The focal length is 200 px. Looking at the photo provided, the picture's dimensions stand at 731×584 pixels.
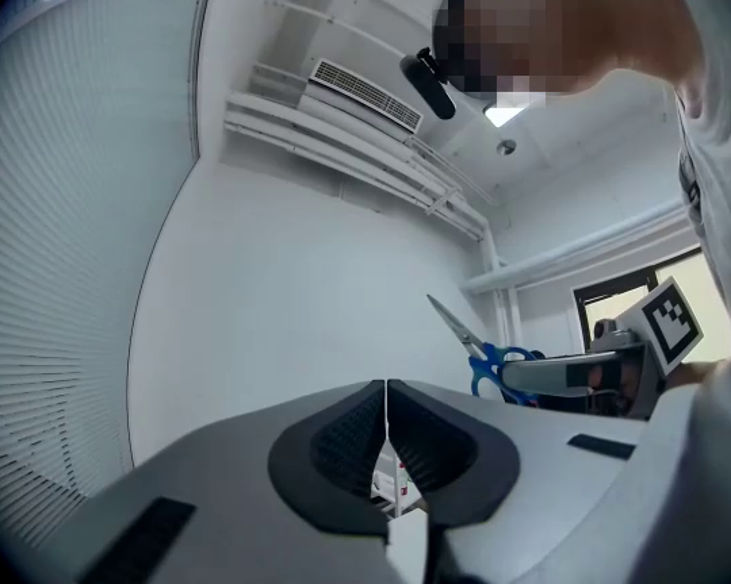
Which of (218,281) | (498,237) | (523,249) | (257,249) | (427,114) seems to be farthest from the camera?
(498,237)

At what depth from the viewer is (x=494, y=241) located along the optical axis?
2.226 m

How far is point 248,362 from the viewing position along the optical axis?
110.3 centimetres

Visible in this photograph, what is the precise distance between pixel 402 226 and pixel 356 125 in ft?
3.590

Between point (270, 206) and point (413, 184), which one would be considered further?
point (413, 184)

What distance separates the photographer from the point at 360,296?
1.602 meters

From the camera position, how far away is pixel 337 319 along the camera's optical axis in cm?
145.6

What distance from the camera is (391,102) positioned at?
111.0cm

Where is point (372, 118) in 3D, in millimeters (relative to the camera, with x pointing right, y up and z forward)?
(28, 1276, 1220)

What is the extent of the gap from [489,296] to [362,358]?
1835mm

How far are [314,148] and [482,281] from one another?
2.066m

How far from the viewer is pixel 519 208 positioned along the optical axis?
2.001 meters

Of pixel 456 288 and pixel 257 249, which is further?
pixel 456 288

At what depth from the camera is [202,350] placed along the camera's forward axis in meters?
0.985

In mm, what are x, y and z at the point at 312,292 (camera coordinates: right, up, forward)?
(-375, -6, 1419)

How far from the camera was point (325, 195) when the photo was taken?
66.87 inches

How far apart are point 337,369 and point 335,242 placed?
969 millimetres
